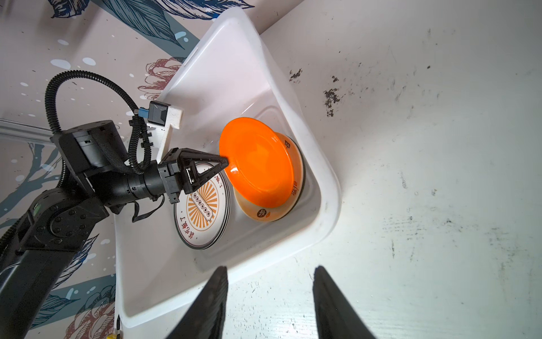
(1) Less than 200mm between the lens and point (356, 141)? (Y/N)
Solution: N
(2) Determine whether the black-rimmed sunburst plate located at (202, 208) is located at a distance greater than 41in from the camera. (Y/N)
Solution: N
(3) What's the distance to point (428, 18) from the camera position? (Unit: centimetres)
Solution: 26.3cm
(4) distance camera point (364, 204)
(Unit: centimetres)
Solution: 27.6cm
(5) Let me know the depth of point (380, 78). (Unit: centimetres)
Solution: 28.6cm
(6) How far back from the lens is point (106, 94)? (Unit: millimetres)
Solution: 553mm
